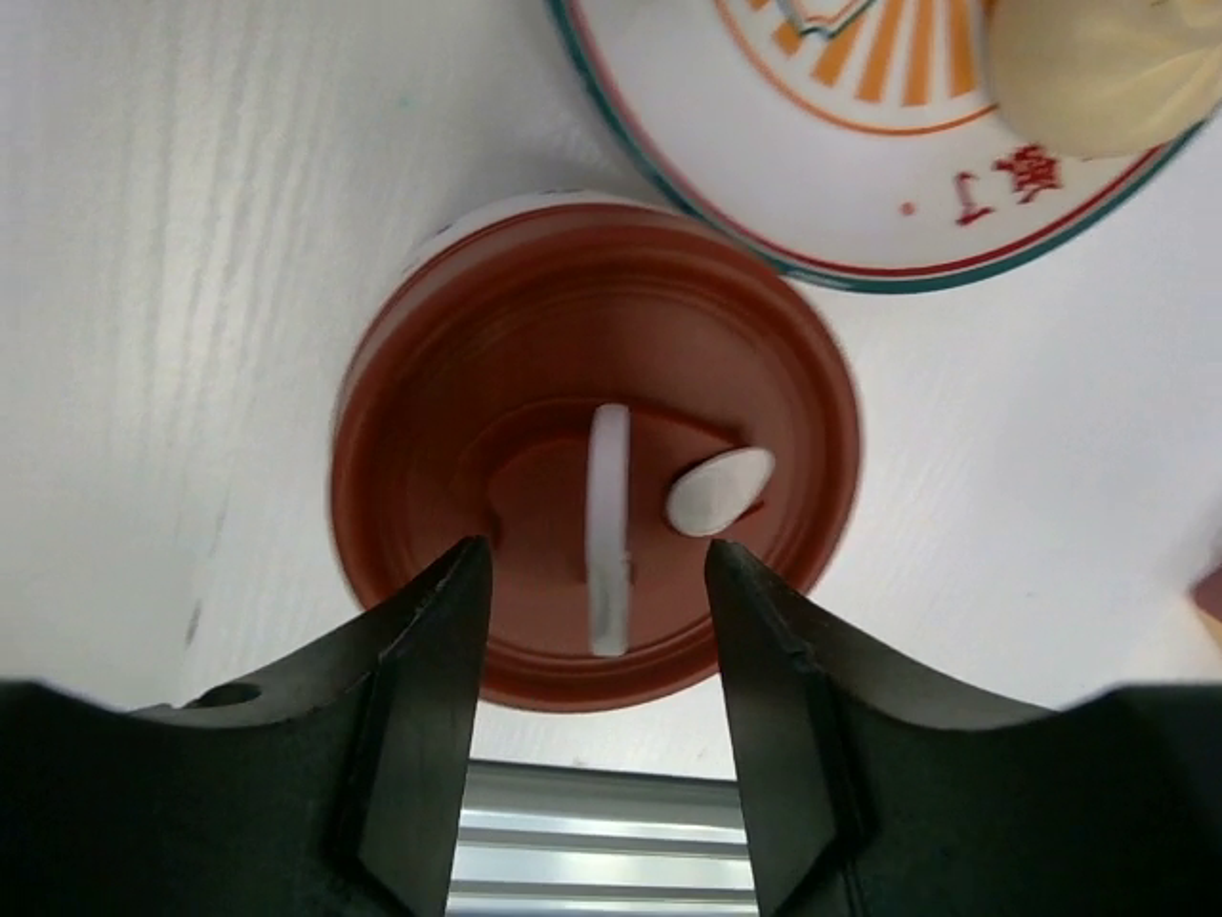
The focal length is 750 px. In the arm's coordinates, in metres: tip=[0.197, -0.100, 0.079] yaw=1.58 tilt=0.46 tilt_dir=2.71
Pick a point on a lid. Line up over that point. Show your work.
Lid: pixel (562, 310)
Where the gripper would land: (604, 562)
Offset right in the image ≈ -0.006 m
Offset up in the image ≈ 0.047 m
Image right, in the arm's axes = (cos(yaw), sin(yaw)) = (cos(1.58), sin(1.58)) = (-0.009, 1.000)
Image up, in the arm's axes = (-sin(yaw), cos(yaw)) = (-1.000, -0.009)
Move = offset right · image right + offset up · image up = -0.006 · (-0.009, 1.000) + 0.047 · (-1.000, -0.009) = (-0.047, -0.006) m
Target = tip + move = (0.197, -0.100) + (-0.047, -0.006) = (0.150, -0.106) m
Length of the move = √((-0.047)² + (-0.006)²) = 0.047 m
Lined up to begin with (within 0.02 m)? 0.047 ≥ 0.02, so no
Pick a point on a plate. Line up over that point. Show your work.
Plate: pixel (829, 132)
Where the gripper would land: (604, 562)
Offset right in the image ≈ 0.071 m
Offset up in the image ≈ 0.077 m
Image right, in the arm's axes = (cos(yaw), sin(yaw)) = (cos(1.58), sin(1.58)) = (-0.009, 1.000)
Image up, in the arm's axes = (-sin(yaw), cos(yaw)) = (-1.000, -0.009)
Move = offset right · image right + offset up · image up = 0.071 · (-0.009, 1.000) + 0.077 · (-1.000, -0.009) = (-0.078, 0.070) m
Target = tip + move = (0.197, -0.100) + (-0.078, 0.070) = (0.119, -0.030) m
Length of the move = √((-0.078)² + 0.070²) = 0.105 m
Lined up to begin with (within 0.02 m)? 0.105 ≥ 0.02, so no
